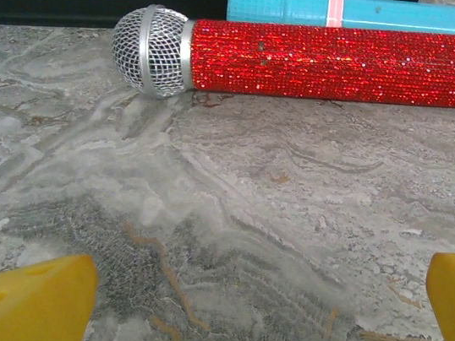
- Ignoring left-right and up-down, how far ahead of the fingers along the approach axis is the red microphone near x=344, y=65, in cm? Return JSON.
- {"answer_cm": 11}
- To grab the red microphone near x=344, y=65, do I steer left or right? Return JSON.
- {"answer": "right"}
